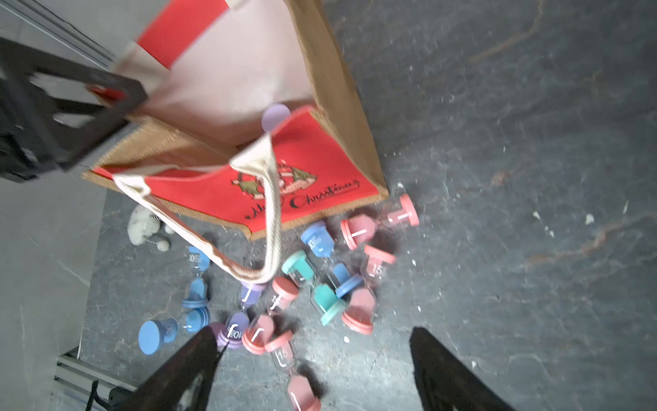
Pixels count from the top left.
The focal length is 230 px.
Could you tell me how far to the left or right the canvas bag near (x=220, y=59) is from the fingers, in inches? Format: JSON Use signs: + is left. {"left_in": 4.2}
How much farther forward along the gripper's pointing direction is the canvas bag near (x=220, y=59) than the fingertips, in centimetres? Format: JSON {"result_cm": 22.3}
